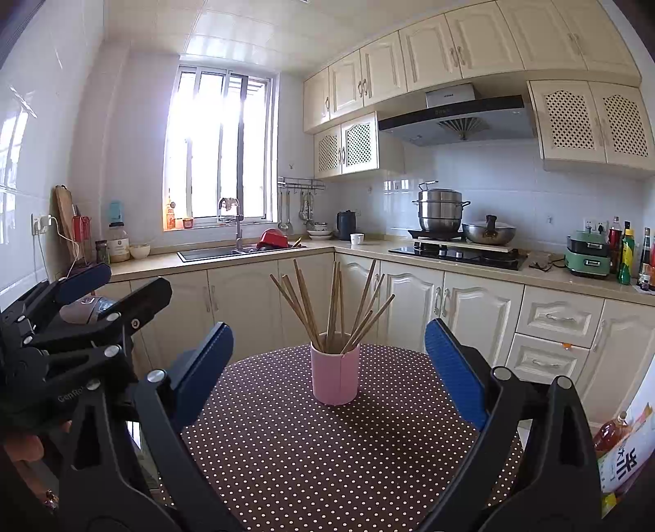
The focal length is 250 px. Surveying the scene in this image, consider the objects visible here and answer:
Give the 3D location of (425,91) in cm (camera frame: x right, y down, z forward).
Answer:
(57.0, -95.7, 120.1)

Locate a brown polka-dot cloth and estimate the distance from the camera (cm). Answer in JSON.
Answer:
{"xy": [328, 458], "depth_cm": 25.7}

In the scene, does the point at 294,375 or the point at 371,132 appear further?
the point at 371,132

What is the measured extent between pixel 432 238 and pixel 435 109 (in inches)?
28.26

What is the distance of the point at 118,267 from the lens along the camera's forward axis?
1028mm

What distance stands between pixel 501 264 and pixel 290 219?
5.430 feet

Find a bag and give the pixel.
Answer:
(622,446)

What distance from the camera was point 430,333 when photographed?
0.106 m

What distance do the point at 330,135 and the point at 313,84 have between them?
21.58 inches

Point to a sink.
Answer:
[213,254]

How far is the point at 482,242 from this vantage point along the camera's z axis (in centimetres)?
109.6

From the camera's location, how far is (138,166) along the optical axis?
4.181 feet

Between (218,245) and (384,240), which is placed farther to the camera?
(384,240)

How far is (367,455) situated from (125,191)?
183.8 cm

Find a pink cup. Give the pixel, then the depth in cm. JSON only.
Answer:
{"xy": [335, 379], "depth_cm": 36.6}

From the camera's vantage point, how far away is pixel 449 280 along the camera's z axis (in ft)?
3.616

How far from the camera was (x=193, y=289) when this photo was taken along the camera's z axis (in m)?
1.154

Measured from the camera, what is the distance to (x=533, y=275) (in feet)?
2.641

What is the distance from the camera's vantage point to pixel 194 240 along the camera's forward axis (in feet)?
5.371

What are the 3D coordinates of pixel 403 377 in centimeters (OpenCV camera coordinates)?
(14.6, 24.5, 43.9)

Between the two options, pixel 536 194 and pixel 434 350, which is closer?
pixel 434 350
